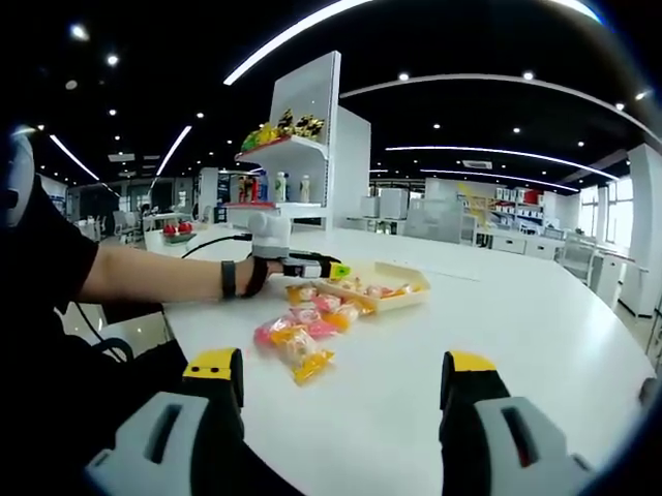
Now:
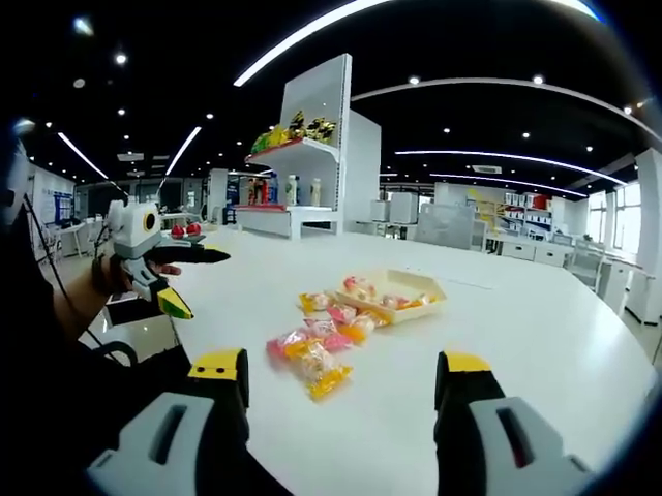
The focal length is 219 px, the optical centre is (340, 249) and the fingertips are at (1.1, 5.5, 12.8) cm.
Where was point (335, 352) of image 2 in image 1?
[320, 339]
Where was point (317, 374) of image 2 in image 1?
[300, 358]
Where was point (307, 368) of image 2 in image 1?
[292, 352]
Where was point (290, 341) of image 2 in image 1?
[275, 328]
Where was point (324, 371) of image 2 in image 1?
[307, 355]
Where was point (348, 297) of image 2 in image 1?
[332, 287]
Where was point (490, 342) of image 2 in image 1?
[477, 331]
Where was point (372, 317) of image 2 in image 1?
[356, 306]
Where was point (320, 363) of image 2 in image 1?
[303, 347]
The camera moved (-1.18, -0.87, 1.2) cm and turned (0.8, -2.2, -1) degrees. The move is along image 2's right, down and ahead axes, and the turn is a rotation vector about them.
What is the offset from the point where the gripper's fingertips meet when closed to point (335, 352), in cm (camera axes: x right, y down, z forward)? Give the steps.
Same point in image 1: (320, 339)
Lens distortion: too large to triangulate
Depth ≈ 25.0 cm
Right of the camera ≈ -0.6 cm
Down from the camera ≈ 12.8 cm
Offset = (right, down, depth) - fingertips = (-0.6, 12.8, 25.0) - (1.1, 5.5, 12.8) = (-1.7, 7.3, 12.2) cm
Between the fingers? no
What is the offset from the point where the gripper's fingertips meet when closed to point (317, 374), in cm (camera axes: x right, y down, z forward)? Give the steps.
Same point in image 1: (300, 358)
Lens distortion: too large to triangulate
Depth ≈ 19.1 cm
Right of the camera ≈ -2.3 cm
Down from the camera ≈ 12.4 cm
Offset = (right, down, depth) - fingertips = (-2.3, 12.4, 19.1) - (1.1, 5.5, 12.8) = (-3.4, 6.9, 6.3) cm
Between the fingers? no
